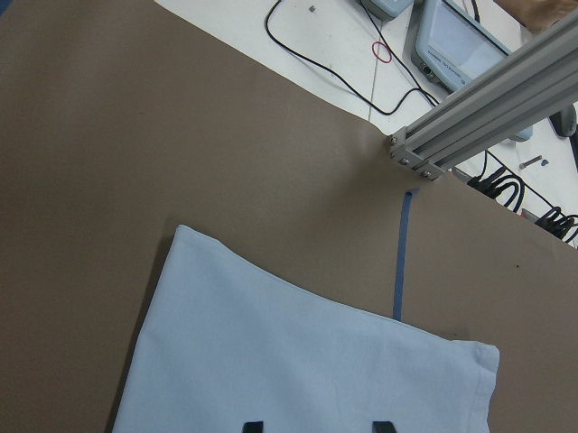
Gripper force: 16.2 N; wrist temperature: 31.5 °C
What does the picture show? A light blue cloth lies on a brown surface near a metal post, with cables and electronic devices on a white surface behind.
Camera-to-aluminium post seen at (488,99) range (inches)? Leave out the unit. 14.5
At what distance from the camera does pixel (492,308) appear (inches)? Leave out the unit. 18.6
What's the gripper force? The gripper force is 16.2 N.
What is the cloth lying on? It's lying on a flat, plain brown surface.
